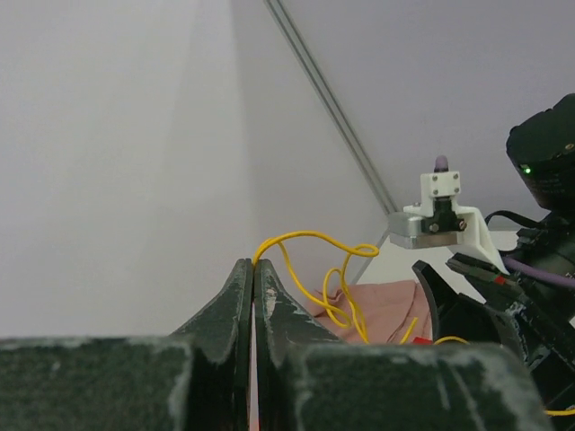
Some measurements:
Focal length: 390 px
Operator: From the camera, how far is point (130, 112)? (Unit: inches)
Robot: 28.7 inches
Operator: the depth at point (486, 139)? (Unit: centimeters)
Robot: 88.2 centimeters
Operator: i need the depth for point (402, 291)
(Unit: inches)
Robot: 35.7 inches
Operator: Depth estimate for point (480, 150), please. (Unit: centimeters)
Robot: 90.8 centimeters
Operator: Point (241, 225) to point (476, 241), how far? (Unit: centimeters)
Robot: 65.1 centimeters
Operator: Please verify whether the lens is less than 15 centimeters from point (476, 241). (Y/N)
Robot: N
